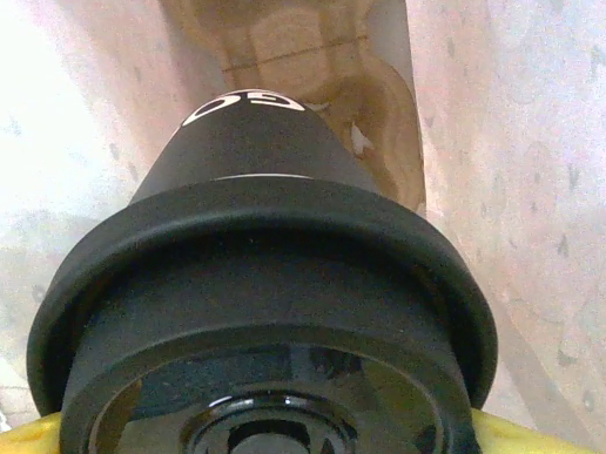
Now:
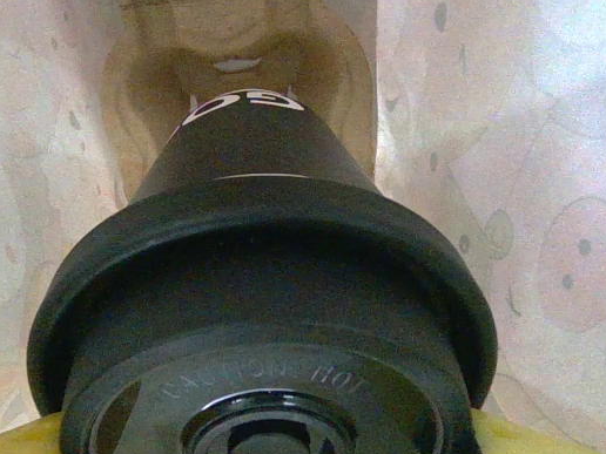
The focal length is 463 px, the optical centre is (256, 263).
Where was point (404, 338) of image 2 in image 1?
on the gripper
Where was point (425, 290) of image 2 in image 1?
on the gripper
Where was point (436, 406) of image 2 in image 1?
on the gripper
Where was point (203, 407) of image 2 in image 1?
moved
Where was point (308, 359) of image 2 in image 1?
moved
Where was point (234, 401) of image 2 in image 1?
moved
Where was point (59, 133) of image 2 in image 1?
hidden
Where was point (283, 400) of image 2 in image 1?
moved
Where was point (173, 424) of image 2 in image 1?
moved
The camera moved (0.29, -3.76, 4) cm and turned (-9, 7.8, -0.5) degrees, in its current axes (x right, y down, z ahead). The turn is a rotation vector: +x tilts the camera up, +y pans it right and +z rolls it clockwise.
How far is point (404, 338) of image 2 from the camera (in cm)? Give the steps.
Match in image 1: it moves with the camera, so can't triangulate
Depth by eye: about 6.5 cm
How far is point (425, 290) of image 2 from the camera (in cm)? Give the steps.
Match in image 1: it moves with the camera, so can't triangulate
Depth by eye: about 7.8 cm
